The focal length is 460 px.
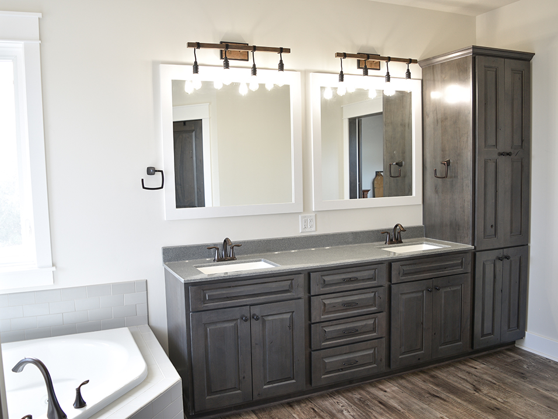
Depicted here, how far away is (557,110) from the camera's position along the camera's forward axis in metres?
3.24

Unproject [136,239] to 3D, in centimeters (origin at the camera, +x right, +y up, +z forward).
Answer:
(-88, -18, 283)

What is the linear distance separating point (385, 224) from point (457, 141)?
31.9 inches

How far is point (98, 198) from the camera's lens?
2.73 meters

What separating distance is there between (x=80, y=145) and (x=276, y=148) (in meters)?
1.23

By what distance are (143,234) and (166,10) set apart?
1.38 meters

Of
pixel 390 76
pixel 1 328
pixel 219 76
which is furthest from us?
pixel 390 76

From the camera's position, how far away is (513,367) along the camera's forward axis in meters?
3.18

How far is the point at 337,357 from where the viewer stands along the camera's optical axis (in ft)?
9.30

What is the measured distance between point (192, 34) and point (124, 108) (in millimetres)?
639

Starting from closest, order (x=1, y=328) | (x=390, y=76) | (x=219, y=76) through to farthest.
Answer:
(x=1, y=328)
(x=219, y=76)
(x=390, y=76)

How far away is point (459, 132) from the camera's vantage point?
3.31 meters

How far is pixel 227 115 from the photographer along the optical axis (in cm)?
300

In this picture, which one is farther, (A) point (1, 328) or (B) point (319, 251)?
(B) point (319, 251)

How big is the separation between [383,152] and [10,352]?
8.89ft

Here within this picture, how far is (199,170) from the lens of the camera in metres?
2.94

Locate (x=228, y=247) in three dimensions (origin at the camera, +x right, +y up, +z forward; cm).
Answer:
(-33, -25, 301)

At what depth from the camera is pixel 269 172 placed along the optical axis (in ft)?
10.3

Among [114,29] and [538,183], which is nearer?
[114,29]

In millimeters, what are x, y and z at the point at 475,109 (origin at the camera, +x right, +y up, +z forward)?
(1374, 696, 3193)

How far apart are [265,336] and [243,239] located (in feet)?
2.37

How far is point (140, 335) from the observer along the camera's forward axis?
2670 mm

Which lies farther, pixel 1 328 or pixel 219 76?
pixel 219 76
